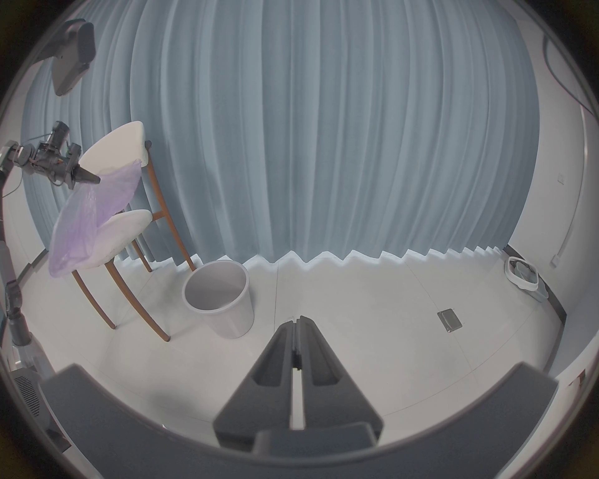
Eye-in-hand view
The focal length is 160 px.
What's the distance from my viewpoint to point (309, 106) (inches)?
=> 18.5 inches.
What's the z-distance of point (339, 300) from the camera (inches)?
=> 26.3 inches.
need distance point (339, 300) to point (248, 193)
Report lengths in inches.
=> 25.0 inches.
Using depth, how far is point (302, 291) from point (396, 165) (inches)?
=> 27.9 inches.
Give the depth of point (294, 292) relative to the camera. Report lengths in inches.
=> 28.4 inches.
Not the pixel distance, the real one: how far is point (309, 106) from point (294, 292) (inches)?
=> 29.8 inches.
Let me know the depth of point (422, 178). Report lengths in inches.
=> 24.6 inches.
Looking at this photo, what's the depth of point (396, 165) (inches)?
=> 23.7 inches.
